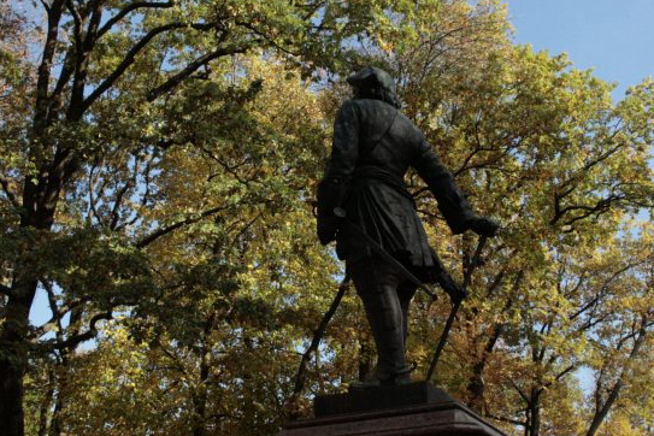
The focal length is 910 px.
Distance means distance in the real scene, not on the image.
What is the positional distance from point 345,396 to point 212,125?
29.2ft

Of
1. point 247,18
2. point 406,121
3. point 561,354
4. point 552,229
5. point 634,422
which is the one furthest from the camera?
point 634,422

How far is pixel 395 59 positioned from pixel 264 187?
18.8 feet

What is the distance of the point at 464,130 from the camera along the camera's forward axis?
17.3 m

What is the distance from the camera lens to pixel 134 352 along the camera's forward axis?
16.9m

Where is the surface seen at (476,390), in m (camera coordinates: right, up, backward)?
(3.06, -3.52, -18.65)

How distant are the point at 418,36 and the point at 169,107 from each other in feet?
17.6

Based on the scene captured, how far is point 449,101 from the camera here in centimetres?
1799

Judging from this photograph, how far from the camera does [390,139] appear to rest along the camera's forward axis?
6.39 meters

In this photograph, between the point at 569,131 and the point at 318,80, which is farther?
the point at 569,131

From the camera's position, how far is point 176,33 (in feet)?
51.0

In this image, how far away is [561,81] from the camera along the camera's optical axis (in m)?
17.6

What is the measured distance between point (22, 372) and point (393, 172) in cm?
824

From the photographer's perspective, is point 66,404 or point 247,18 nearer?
point 247,18

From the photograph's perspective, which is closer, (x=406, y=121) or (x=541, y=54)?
(x=406, y=121)

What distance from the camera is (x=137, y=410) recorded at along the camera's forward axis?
55.9 ft

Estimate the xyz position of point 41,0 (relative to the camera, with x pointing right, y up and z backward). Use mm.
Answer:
(-5020, 3831, -16070)

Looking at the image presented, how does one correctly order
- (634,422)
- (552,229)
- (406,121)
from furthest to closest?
(634,422) > (552,229) > (406,121)

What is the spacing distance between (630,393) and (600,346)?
11.7 ft

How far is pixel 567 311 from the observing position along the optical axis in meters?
19.5

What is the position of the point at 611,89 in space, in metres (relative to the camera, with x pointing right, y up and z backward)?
(5.77, 2.60, -18.29)

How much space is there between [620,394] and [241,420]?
450 inches

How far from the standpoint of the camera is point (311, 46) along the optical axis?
13873 mm
